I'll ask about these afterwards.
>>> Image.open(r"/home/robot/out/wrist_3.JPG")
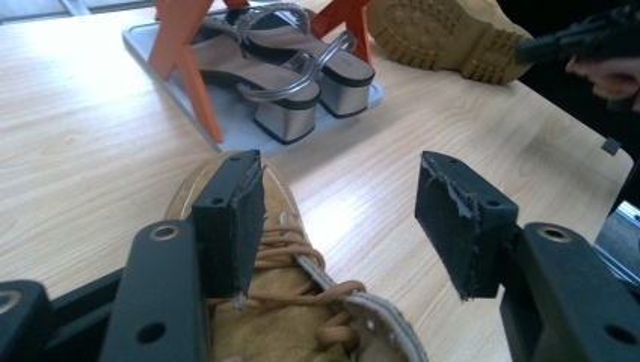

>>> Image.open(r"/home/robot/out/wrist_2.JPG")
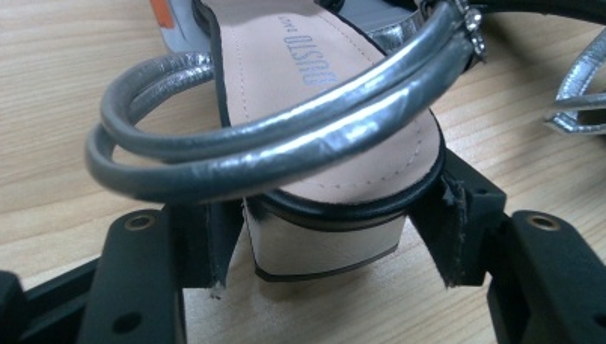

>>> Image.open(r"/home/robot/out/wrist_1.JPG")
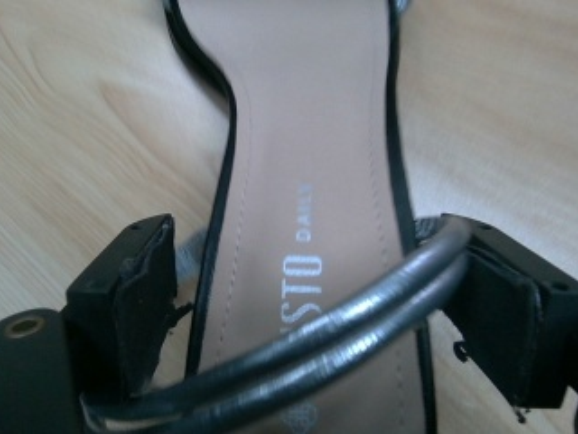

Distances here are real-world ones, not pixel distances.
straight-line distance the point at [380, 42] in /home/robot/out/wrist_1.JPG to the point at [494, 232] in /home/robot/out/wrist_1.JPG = 0.08 meters
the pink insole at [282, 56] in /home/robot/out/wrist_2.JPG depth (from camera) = 0.08 meters
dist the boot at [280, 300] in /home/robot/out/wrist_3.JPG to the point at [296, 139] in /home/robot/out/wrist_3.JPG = 0.22 meters
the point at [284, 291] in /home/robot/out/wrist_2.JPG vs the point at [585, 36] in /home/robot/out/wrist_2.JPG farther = the point at [585, 36] in /home/robot/out/wrist_2.JPG
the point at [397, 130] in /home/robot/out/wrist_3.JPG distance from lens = 0.41 meters
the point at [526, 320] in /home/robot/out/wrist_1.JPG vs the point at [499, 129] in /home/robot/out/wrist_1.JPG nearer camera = the point at [526, 320] in /home/robot/out/wrist_1.JPG
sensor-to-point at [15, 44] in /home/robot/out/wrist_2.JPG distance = 0.16 meters
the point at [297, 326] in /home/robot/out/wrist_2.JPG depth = 0.12 meters
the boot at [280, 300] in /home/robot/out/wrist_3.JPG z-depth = 0.14 meters
